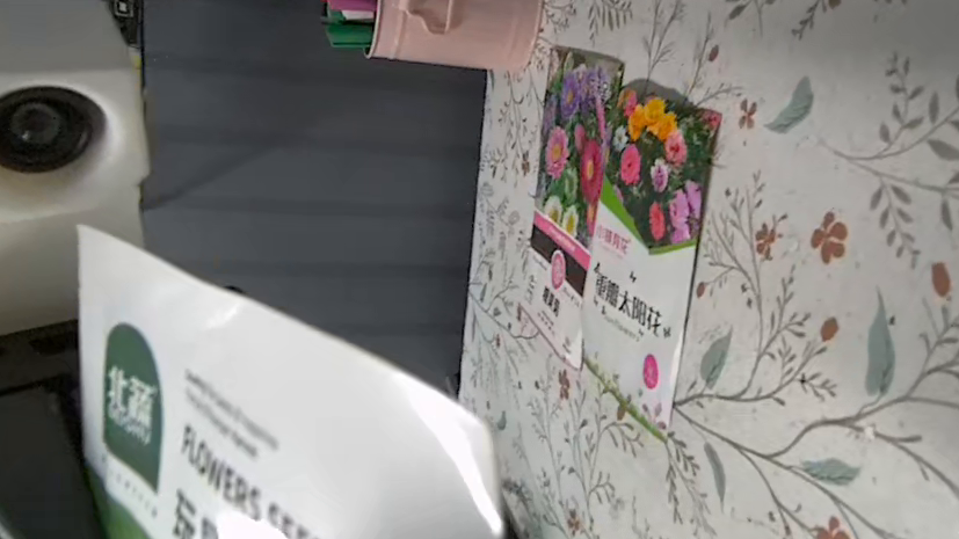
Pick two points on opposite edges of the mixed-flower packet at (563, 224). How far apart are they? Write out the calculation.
Actual size ≈ 17.6 cm
Opposite edges: (547, 341), (588, 51)
Apparent size = √((588 - 547)² + (341 - 51)²) = 293 px
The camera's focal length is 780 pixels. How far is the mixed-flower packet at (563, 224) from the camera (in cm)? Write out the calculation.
Depth = focal length · actual size / apparent size = 780 · 17.6 / 293 = 46.9 cm
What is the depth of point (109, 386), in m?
0.123
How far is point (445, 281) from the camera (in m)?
0.776
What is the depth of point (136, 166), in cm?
15.0
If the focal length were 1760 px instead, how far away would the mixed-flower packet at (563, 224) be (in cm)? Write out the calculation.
Depth = focal length · actual size / apparent size = 1760 · 17.6 / 293 = 105.7 cm
